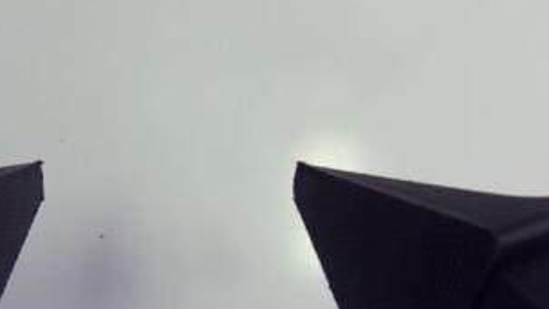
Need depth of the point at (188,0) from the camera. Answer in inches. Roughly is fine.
10in
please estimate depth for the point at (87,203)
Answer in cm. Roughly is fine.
21cm
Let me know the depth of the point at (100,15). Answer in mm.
229mm
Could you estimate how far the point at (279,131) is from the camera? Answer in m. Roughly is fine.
0.24m
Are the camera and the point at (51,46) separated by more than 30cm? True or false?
False
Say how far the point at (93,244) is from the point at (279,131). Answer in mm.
123mm
